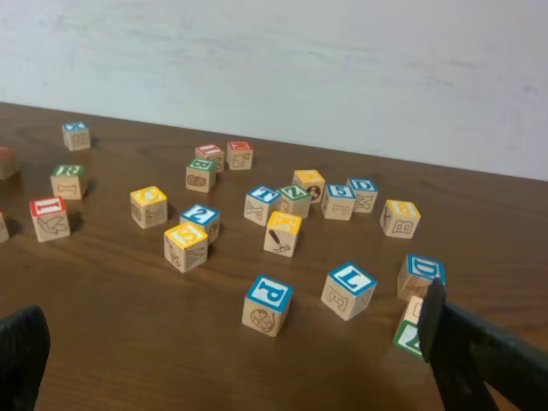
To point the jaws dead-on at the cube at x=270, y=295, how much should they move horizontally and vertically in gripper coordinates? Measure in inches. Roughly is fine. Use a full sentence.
The gripper should go 1 inch to the right and 4 inches down.

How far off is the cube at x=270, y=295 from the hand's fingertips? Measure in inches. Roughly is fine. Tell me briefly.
About 8 inches.

